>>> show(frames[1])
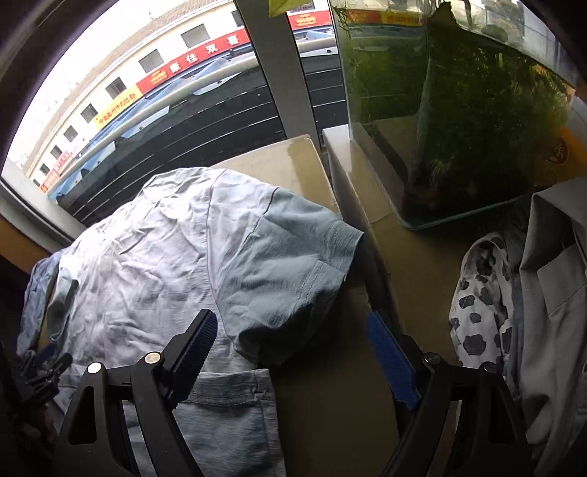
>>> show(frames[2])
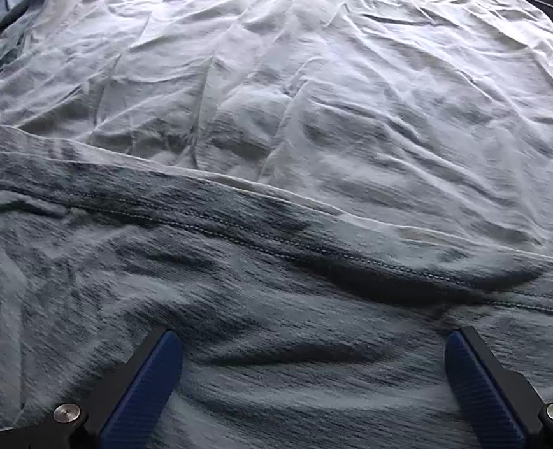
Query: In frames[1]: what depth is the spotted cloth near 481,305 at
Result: Roughly 9.6 cm.
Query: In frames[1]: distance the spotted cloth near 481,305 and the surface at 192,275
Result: Roughly 21.3 cm.
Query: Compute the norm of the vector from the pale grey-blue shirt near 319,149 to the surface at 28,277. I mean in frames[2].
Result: Roughly 12.9 cm.
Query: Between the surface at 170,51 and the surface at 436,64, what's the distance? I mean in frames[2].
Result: Roughly 14.6 cm.
